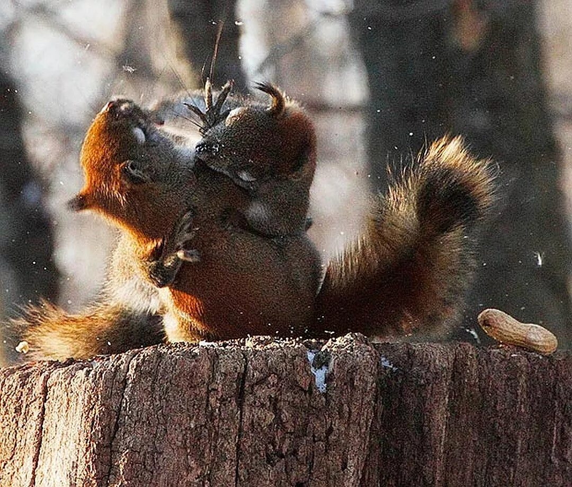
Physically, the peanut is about 3.9 cm in length.
